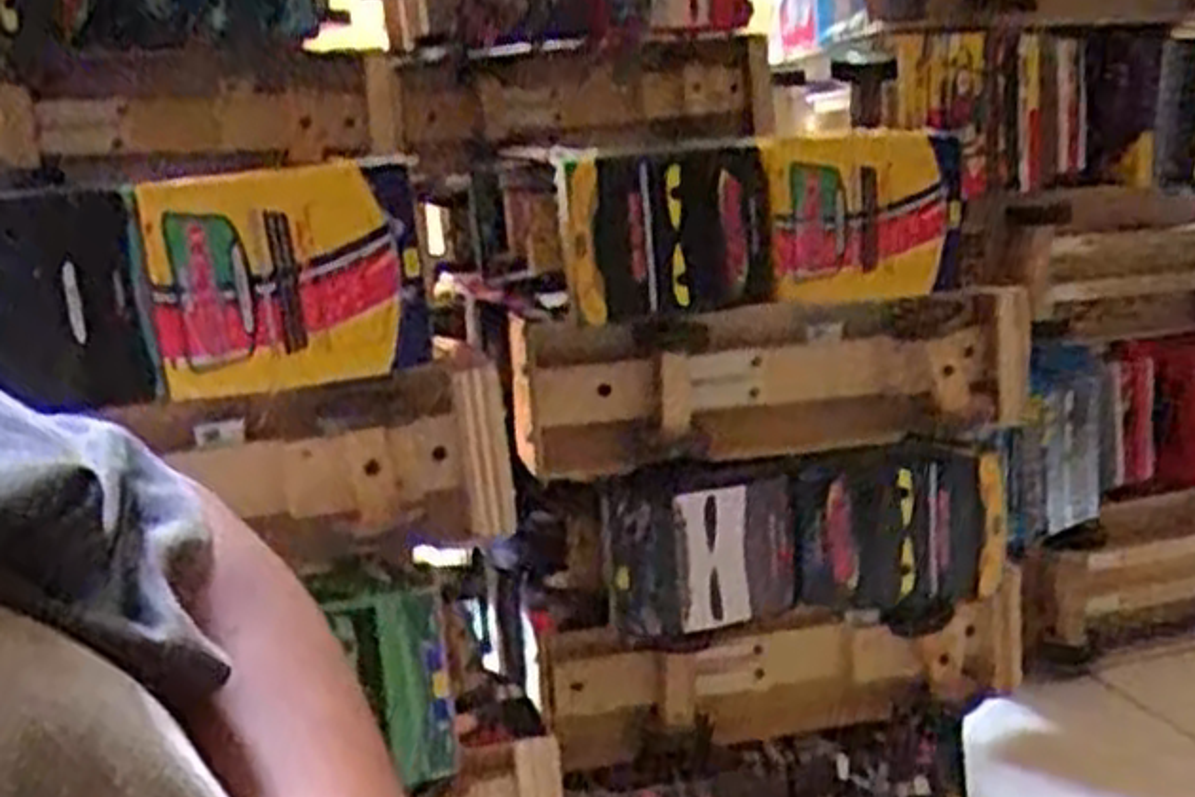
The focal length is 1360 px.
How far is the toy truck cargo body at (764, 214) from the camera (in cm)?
91.6
